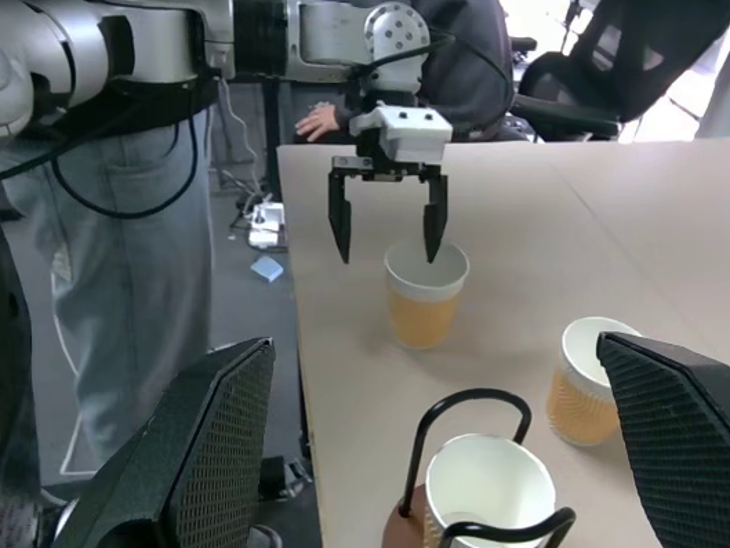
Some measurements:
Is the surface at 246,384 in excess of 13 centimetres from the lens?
No.

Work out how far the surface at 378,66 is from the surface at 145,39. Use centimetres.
Straight line: 17.2 centimetres.

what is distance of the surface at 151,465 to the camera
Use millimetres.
Roughly 65 millimetres.

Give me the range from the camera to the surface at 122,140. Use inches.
Looks like 23.0 inches.

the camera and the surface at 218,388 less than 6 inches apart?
Yes.

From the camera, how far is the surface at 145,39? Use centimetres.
Approximately 38.1 centimetres.

